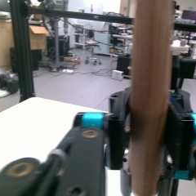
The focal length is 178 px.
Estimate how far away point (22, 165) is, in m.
0.056
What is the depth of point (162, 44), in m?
0.077
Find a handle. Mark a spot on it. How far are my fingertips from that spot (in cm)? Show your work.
Where the fingertips would meet: pixel (142, 107), depth ≈ 11.2 cm
Handle: pixel (150, 82), depth ≈ 8.1 cm
Ahead = object depth − fingertip depth = 8.1 − 11.2 = -3.1 cm
Right of the fingertips ≈ 0.1 cm
Down from the fingertips ≈ -1.4 cm
Distance = √(ahead² + right² + down²) = √((-3.1)² + 0.1² + (-1.4)²) = 3.4 cm
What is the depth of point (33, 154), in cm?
43.3
